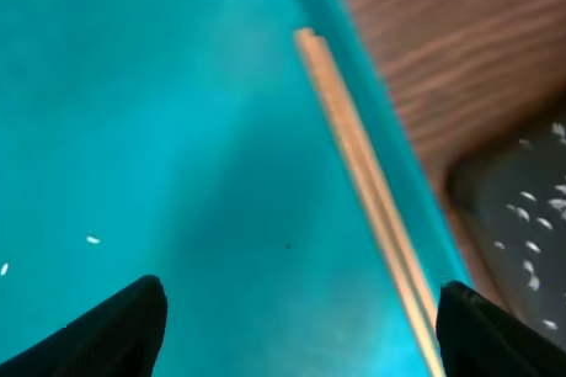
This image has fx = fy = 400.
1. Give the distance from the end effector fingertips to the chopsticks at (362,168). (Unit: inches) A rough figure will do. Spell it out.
five inches
